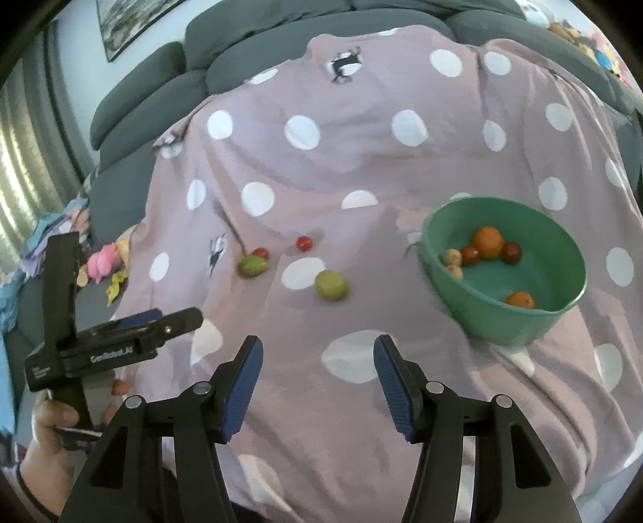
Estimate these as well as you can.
Confirm or deny: the yellow-green fruit at pixel (x=331, y=285) is wider than 3 centimetres.
Yes

How far is the yellow-green fruit at pixel (x=331, y=285) away from the green bowl at pixel (x=521, y=224) (centimetres)? Just the number.
28.0

